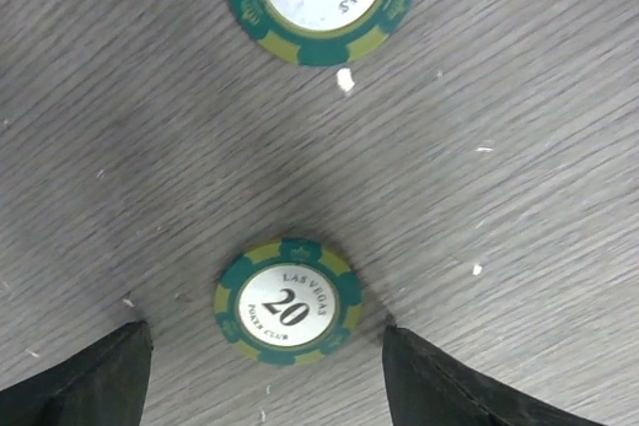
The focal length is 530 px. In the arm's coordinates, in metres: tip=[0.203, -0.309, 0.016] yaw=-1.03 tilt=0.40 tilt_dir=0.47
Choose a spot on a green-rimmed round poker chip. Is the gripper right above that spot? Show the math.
Green-rimmed round poker chip: pixel (286, 305)
Spot straight below the gripper: (262, 335)
Gap right in the picture ≈ 0.006 m
Gap up in the picture ≈ 0.010 m
Picture right, in the arm's axes = (cos(yaw), sin(yaw)) = (cos(-1.03), sin(-1.03)) = (0.515, -0.857)
Picture up, in the arm's axes = (-sin(yaw), cos(yaw)) = (0.857, 0.515)
Move = gap right · picture right + gap up · picture up = 0.006 · (0.515, -0.857) + 0.010 · (0.857, 0.515) = (0.012, 0.000) m
Target = tip + move = (0.203, -0.309) + (0.012, 0.000) = (0.215, -0.309) m
Distance to move = √(0.012² + 0.000²) = 0.012 m
Lined up (within 0.02 m)? 0.012 < 0.02, so yes
